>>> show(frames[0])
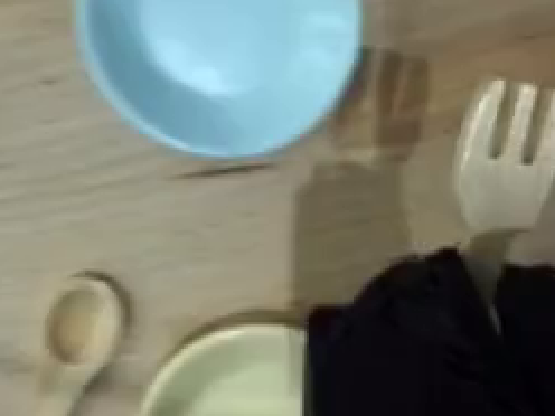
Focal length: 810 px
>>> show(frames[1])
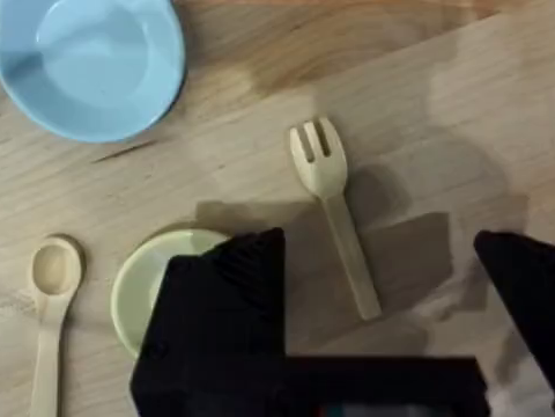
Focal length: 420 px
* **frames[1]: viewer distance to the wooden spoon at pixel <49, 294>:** 8in
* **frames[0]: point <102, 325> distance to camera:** 10in
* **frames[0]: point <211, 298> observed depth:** 10in
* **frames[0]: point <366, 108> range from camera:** 10in
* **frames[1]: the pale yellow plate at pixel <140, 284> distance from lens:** 8in
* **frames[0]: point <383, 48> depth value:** 10in
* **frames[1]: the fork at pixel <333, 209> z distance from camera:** 9in
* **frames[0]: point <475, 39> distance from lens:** 10in
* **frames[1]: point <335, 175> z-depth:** 8in
